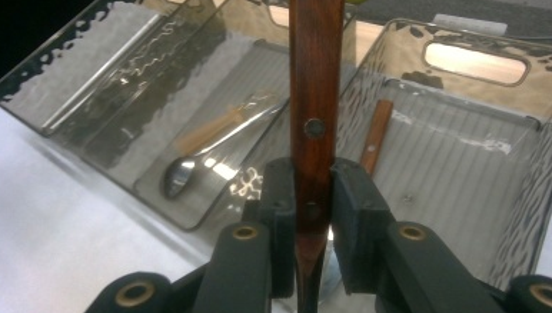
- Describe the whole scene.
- A dark gripper holds an upright brown-handled item in front of some see-through trays on a pale surface. A spoon and a light tan-handled item lie in a tray on the left, and another brown-handled item lies in the one on the right.
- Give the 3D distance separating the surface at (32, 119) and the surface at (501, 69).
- About 537mm.
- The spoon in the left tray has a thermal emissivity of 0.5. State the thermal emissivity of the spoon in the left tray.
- 0.5
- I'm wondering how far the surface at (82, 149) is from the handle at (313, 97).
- About 281mm.
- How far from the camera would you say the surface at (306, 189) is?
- About 86mm.
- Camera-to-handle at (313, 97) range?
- About 78mm.
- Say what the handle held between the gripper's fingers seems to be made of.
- It seems to be made of reddish-brown wood.
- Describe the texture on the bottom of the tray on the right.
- The bottom of the tray has a pattern of thin parallel ridges.
